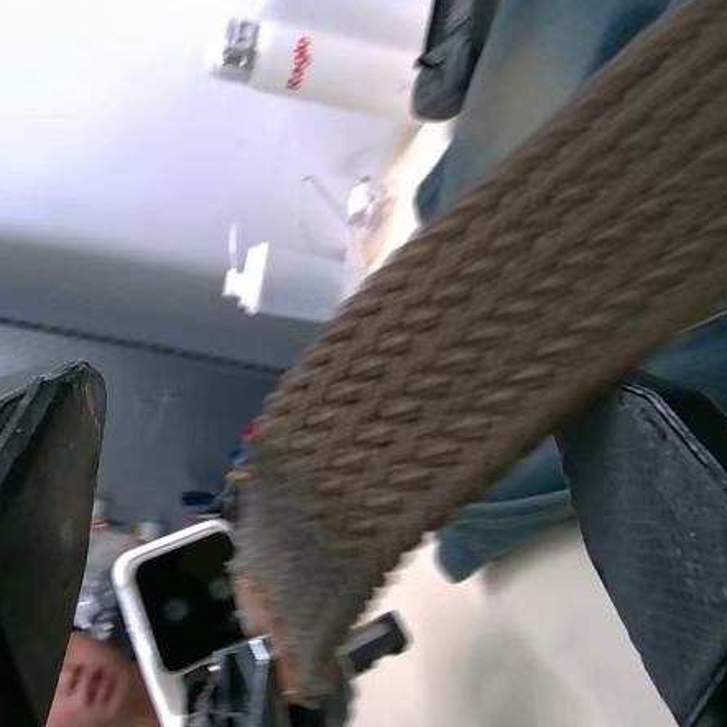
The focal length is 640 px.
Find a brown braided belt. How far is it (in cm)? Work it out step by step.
Location: (666, 185)
Edges: (444, 213), (606, 386)
Apparent span = sqrt((606 - 444)^2 + (386 - 213)^2) = 237 px
True span: about 2.9 cm
Depth = focal length * true span / apparent span = 640 * 2.9 / 237 = 7.8 cm
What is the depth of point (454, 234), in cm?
7.7
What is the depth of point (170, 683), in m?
0.220
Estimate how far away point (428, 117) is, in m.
0.523
